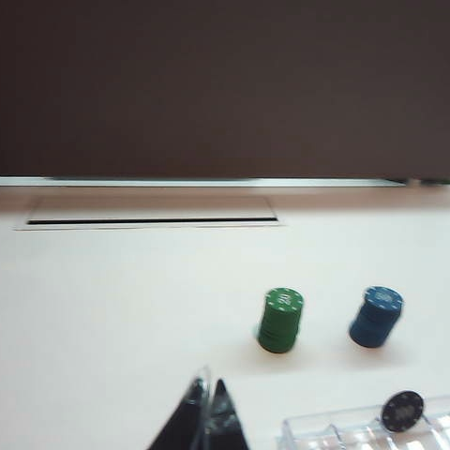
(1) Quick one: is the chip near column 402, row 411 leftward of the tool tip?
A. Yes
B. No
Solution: B
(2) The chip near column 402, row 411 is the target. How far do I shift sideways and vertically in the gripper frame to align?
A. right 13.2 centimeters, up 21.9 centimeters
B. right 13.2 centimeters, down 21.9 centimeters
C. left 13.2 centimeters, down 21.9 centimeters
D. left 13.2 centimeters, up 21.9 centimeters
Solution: B
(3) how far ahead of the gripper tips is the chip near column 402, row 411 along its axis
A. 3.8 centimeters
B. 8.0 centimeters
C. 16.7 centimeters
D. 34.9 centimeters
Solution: C
